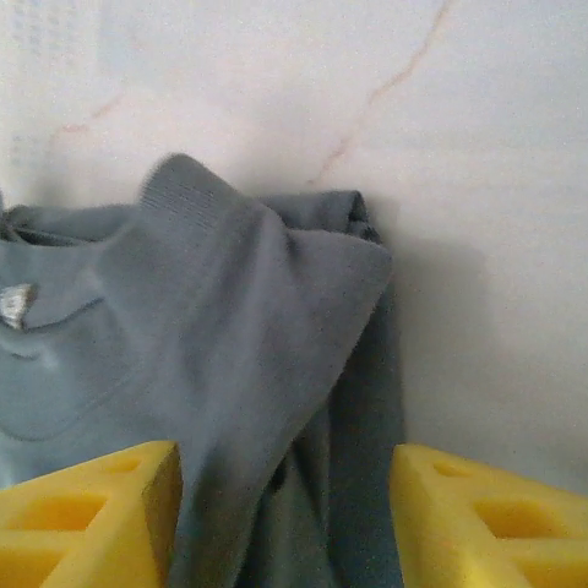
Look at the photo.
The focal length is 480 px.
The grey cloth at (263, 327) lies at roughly 4.0 in from the camera.
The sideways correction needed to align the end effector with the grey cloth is 0.2 in to the left.
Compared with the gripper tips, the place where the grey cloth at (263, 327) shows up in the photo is higher.
